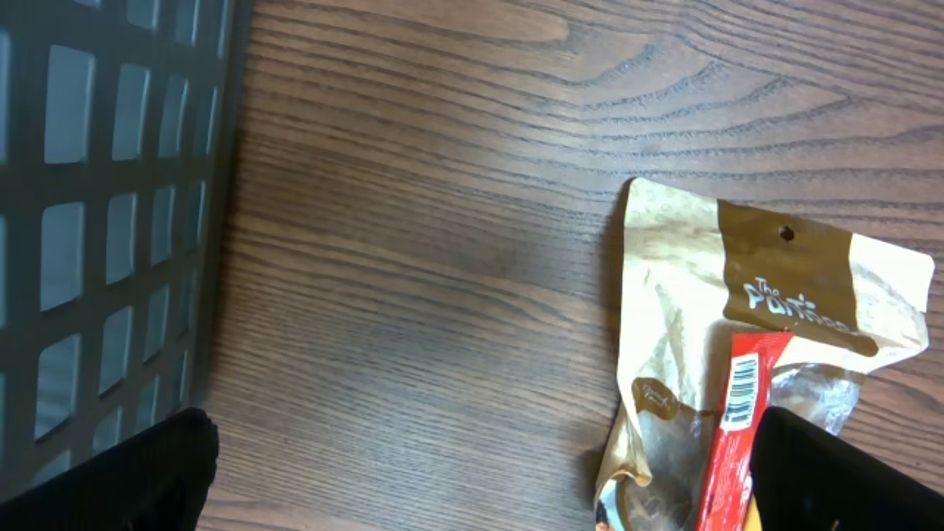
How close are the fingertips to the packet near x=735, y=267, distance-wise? 0.165 metres
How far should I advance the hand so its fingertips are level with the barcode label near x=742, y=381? 0.088 metres
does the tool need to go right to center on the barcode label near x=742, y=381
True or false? true
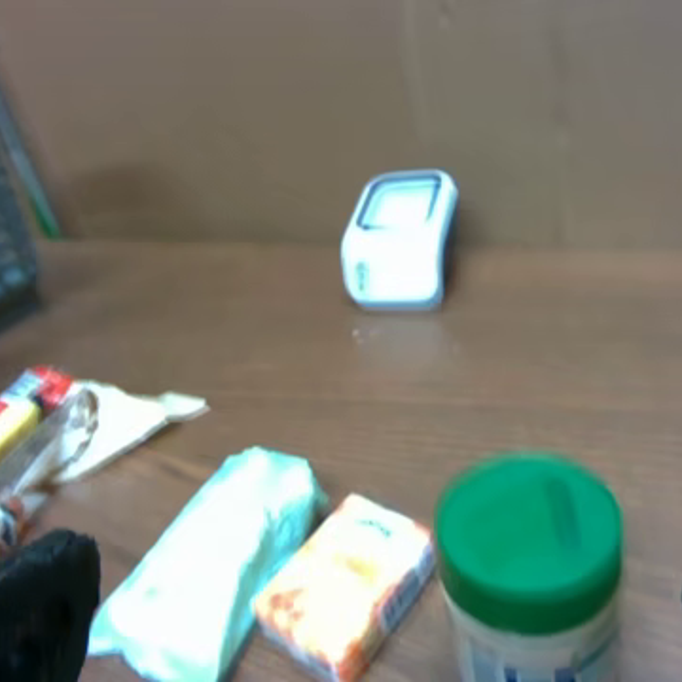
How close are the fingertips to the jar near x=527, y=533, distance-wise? 0.126 metres
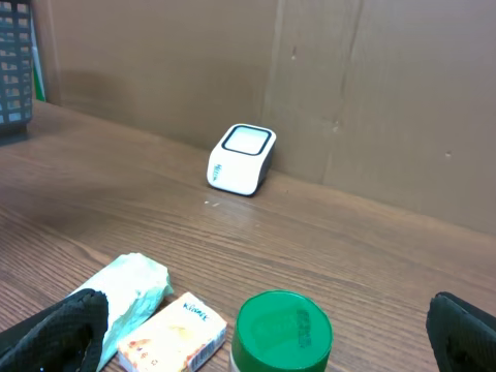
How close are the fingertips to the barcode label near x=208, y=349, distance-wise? 0.214 metres
